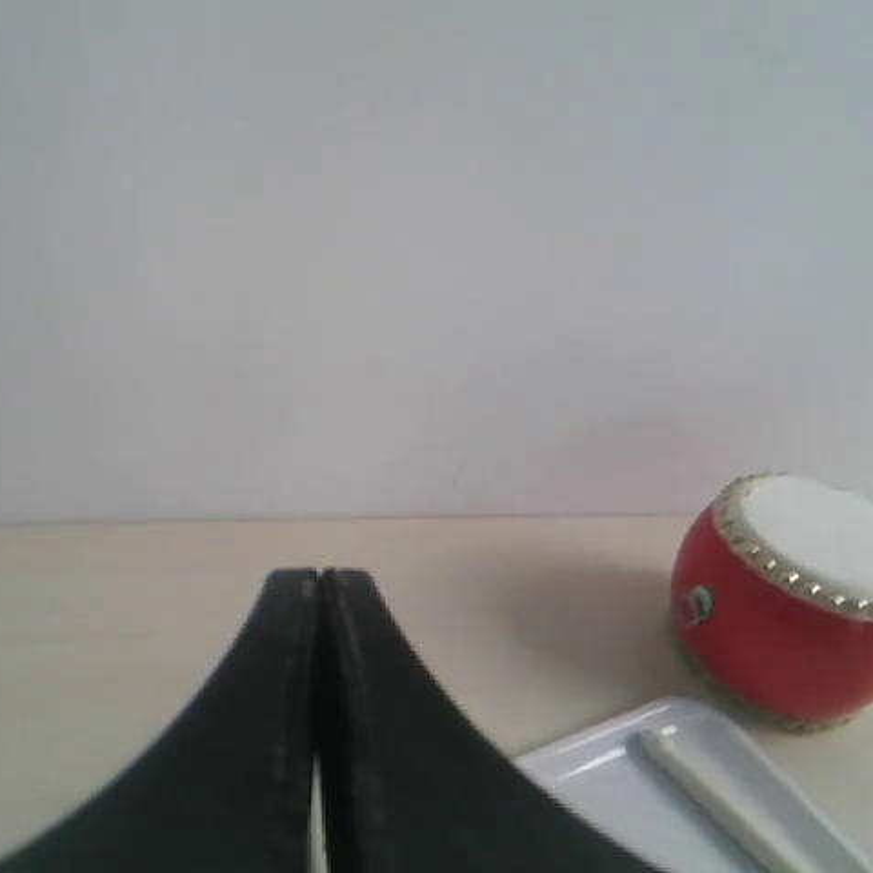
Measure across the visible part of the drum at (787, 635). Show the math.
Physical size ≈ 16.0 cm
Opposite edges: (787, 475), (787, 726)
Apparent size = 726 - 475 = 251 px
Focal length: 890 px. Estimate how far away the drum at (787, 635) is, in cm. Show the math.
Depth = focal length × physical size / apparent size = 890 × 16.0 / 251 = 56.7 cm
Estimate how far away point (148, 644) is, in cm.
57.6
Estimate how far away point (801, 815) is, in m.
0.512
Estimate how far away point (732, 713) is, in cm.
57.7
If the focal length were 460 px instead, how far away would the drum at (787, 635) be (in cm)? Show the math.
Depth = focal length × physical size / apparent size = 460 × 16.0 / 251 = 29.3 cm
